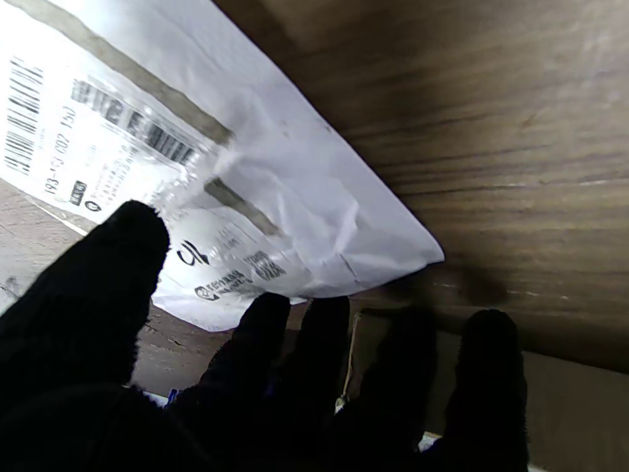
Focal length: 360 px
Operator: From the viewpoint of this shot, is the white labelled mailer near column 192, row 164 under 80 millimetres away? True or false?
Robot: false
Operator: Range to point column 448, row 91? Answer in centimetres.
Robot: Somewhere near 8.8 centimetres.
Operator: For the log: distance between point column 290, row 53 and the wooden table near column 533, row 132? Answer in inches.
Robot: Just about 2.4 inches.
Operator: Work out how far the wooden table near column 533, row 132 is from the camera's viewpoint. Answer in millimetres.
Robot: The wooden table near column 533, row 132 sits about 91 millimetres away.
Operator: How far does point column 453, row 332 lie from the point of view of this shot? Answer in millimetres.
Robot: Somewhere near 164 millimetres.
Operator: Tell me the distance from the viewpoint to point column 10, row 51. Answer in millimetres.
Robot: 108 millimetres or so.
